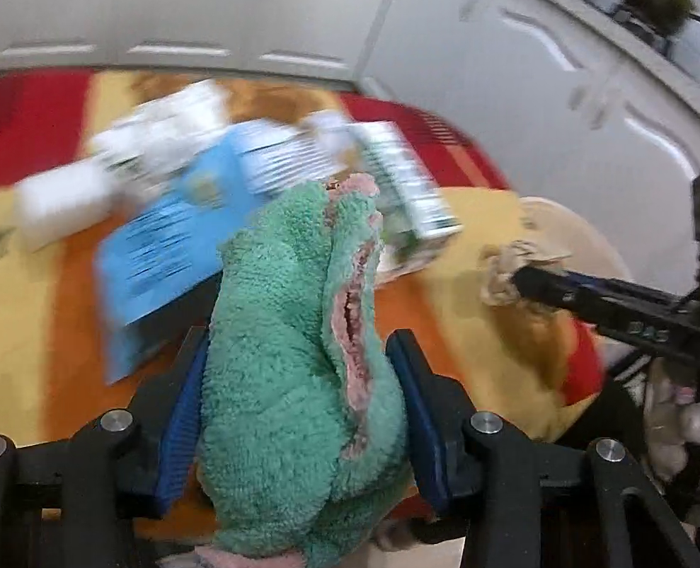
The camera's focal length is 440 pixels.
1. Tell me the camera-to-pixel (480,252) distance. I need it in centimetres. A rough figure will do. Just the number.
37
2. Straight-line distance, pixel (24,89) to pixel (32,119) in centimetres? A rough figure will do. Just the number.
6
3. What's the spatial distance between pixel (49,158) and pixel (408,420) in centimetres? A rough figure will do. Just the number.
32
